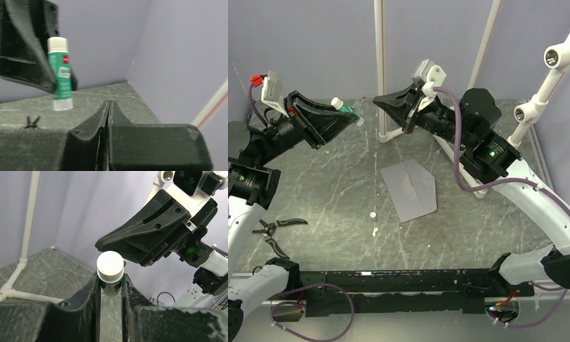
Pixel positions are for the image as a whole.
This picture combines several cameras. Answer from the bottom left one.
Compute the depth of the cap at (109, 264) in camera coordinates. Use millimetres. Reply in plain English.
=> The estimated depth of the cap at (109, 264) from the camera is 101 millimetres.
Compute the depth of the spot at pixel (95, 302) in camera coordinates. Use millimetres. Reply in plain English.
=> The estimated depth of the spot at pixel (95, 302) from the camera is 78 millimetres.
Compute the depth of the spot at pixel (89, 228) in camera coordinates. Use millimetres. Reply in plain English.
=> The estimated depth of the spot at pixel (89, 228) from the camera is 908 millimetres.
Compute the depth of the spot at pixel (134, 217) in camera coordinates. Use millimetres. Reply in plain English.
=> The estimated depth of the spot at pixel (134, 217) from the camera is 206 millimetres.
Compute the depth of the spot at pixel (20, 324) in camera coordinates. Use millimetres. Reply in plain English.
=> The estimated depth of the spot at pixel (20, 324) from the camera is 32 millimetres.
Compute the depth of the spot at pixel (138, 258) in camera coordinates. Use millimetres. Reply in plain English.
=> The estimated depth of the spot at pixel (138, 258) from the camera is 230 millimetres.
